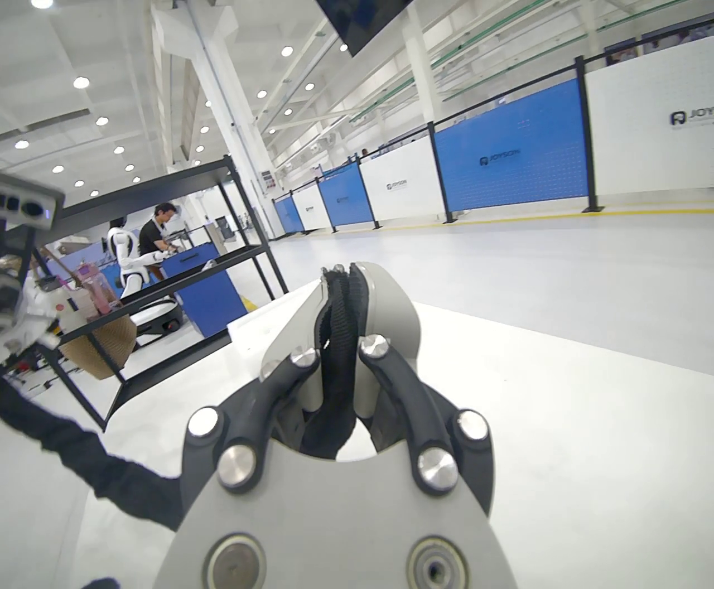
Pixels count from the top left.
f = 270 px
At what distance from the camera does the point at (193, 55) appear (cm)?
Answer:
340.2
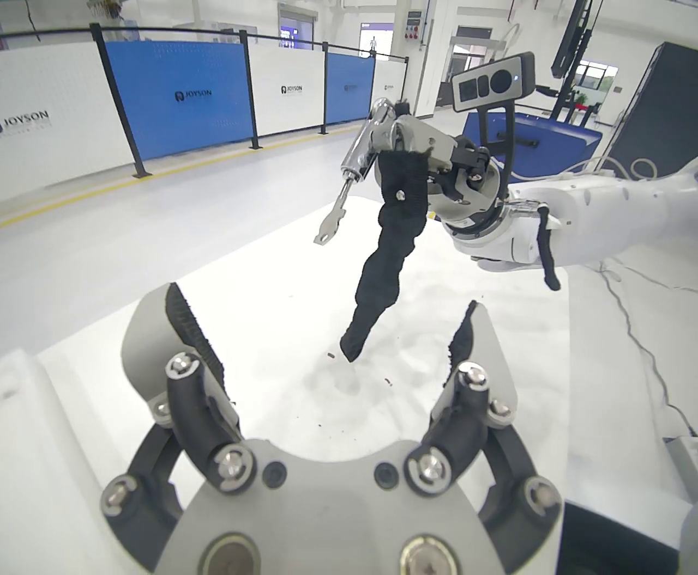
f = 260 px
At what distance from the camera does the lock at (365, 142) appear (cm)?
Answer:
17.7
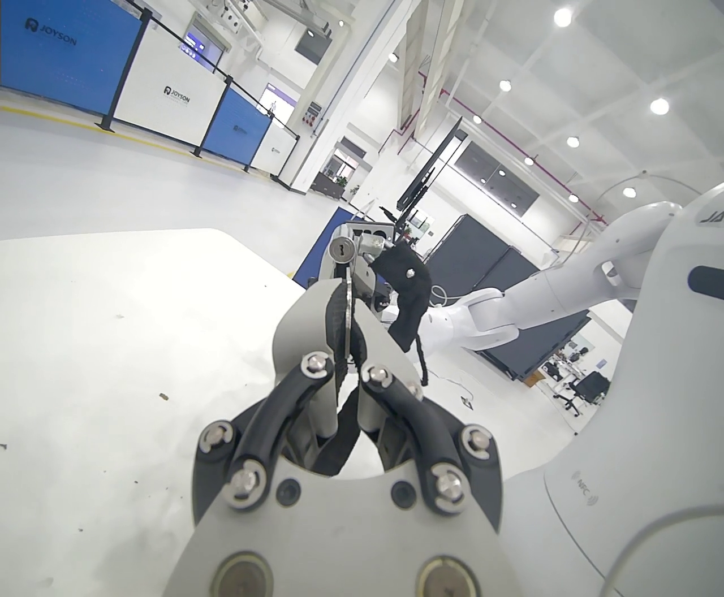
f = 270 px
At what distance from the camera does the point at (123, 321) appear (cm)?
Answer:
33.8
